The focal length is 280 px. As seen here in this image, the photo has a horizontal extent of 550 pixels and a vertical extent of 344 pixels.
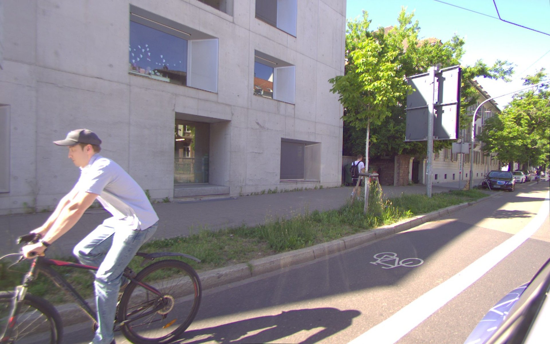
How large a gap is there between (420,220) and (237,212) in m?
5.26

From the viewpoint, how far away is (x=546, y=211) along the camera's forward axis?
401 inches

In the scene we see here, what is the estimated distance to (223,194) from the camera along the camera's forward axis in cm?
1159

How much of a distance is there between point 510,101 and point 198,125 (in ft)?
107

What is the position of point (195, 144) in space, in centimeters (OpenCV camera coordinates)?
(-373, -117, 1402)

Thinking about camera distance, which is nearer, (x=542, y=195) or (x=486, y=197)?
(x=486, y=197)

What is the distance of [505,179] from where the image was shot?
68.6 feet

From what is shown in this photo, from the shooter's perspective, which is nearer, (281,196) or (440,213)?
(440,213)

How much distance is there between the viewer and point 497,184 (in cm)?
2107

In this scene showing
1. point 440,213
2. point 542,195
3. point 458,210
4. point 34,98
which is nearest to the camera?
point 34,98

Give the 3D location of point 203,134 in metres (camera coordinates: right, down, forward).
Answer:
(-3.19, -1.54, 13.48)

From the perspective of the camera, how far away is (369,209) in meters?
8.10

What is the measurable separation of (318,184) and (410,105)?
240 inches

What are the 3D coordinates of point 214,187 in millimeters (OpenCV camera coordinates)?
(-2246, 708, 11281)

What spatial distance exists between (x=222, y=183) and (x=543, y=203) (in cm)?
1449

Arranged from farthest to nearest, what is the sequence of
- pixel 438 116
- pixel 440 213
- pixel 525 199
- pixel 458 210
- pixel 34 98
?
pixel 525 199 > pixel 438 116 > pixel 458 210 > pixel 440 213 > pixel 34 98

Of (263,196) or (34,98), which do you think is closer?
(34,98)

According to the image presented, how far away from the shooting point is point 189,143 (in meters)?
14.6

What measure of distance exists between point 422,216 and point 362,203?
1.72 metres

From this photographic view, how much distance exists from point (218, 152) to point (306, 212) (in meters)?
5.33

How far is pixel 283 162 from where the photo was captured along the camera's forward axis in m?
14.3

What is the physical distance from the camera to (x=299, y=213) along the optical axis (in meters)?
8.10

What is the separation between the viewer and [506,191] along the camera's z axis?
65.1 feet
